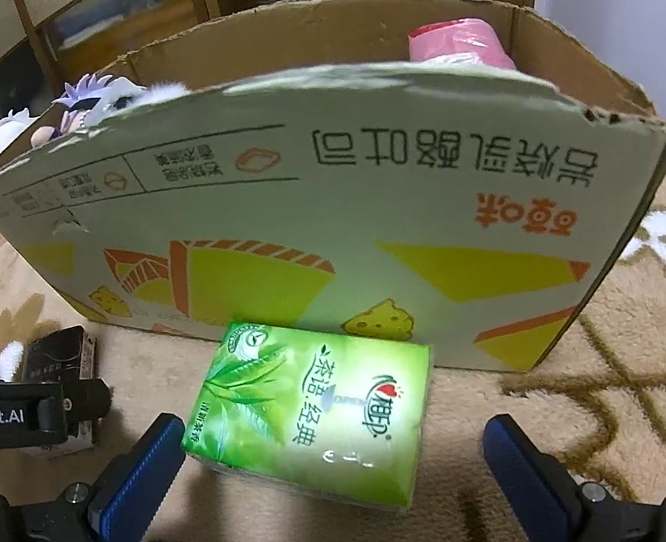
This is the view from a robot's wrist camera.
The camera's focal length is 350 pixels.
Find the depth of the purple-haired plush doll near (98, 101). 13.4 cm
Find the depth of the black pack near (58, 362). 13.4 cm
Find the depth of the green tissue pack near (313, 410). 9.8 cm
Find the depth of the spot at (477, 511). 9.4 cm
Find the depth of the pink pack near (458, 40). 12.9 cm
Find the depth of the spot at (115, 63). 17.2 cm
